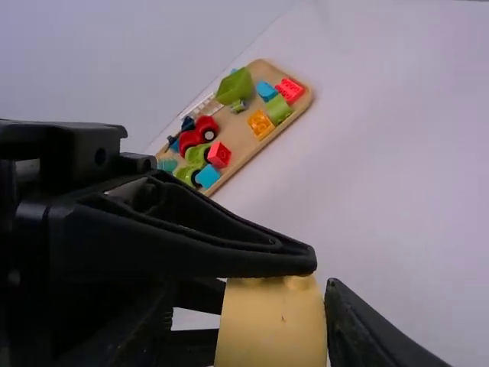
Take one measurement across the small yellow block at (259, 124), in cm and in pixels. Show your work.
True size ≈ 3.1 cm
Endpoints: (252, 131), (267, 118)
Apparent size = √((267 - 252)² + (131 - 118)²) = 20 px
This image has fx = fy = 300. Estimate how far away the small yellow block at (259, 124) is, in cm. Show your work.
Distance = focal length × true size / apparent size = 300 × 3.1 / 20 = 46.5 cm
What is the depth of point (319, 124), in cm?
42.2
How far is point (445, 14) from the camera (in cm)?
38.6
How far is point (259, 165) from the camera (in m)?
0.456
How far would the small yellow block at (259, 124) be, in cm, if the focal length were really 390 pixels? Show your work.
Distance = focal length × true size / apparent size = 390 × 3.1 / 20 = 60.5 cm
